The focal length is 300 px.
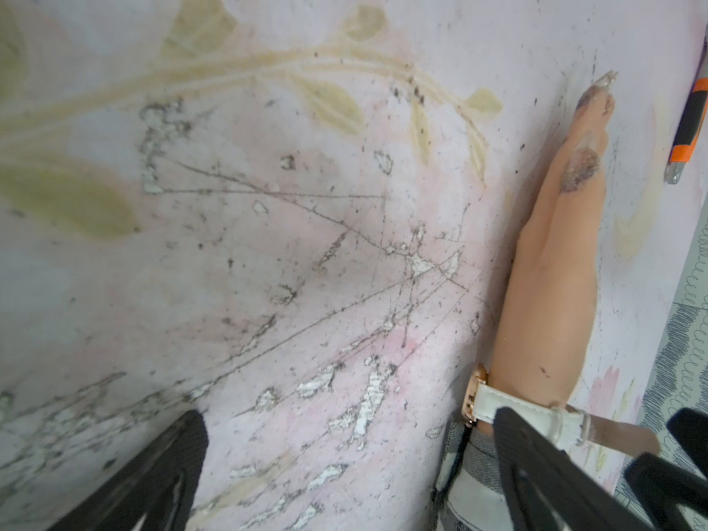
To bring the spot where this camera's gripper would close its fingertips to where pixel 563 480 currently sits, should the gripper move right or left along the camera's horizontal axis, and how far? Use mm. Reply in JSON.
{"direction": "right", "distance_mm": 48}

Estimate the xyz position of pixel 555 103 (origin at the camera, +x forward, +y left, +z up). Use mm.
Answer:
(183, -124, 94)

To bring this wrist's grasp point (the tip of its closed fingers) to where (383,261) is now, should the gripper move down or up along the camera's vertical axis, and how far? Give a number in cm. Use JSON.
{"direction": "up", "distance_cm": 5.0}

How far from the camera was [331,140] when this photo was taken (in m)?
0.10

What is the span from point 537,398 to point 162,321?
17.5cm

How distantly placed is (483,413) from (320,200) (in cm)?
14.0

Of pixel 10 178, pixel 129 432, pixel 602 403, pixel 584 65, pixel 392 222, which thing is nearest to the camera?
pixel 10 178

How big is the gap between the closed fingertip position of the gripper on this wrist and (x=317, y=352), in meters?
0.03

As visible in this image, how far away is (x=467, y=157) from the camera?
147 mm

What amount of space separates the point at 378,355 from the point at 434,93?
11.0 centimetres

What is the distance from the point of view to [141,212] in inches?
3.04

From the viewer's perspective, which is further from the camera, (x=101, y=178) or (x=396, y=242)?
(x=396, y=242)

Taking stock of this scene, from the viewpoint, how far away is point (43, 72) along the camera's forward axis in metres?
0.06

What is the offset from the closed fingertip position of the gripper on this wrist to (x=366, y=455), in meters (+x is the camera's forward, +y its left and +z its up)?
(0.048, -0.007, -0.037)

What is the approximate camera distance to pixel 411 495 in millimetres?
171

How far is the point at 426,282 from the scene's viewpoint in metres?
0.15

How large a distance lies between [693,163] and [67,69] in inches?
25.75

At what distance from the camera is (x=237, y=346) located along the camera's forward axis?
9.8 cm

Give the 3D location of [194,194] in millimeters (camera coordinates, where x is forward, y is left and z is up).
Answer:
(83, 45, 19)

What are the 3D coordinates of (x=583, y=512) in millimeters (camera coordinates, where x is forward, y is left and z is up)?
(62, -47, -47)

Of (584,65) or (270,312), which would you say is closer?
(270,312)

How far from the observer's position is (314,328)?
11.5 cm

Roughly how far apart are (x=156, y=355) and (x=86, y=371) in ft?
0.05

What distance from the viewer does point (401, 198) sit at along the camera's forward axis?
5.01 inches

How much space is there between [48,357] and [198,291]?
36mm

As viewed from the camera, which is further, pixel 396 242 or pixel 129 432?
pixel 396 242

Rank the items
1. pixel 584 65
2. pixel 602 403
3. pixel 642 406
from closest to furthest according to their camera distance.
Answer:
1. pixel 584 65
2. pixel 602 403
3. pixel 642 406
